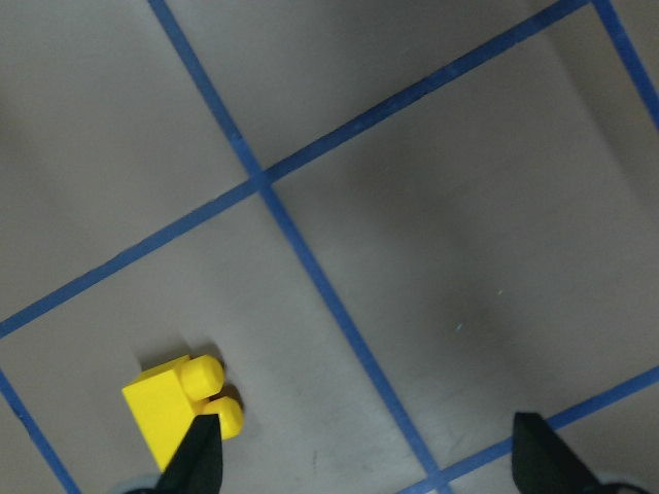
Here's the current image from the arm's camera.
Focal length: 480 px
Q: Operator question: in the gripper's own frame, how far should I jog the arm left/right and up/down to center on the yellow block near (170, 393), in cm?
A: 11.6 centimetres to the left; 5.0 centimetres down
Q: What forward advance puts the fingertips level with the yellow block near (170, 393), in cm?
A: 13.7 centimetres
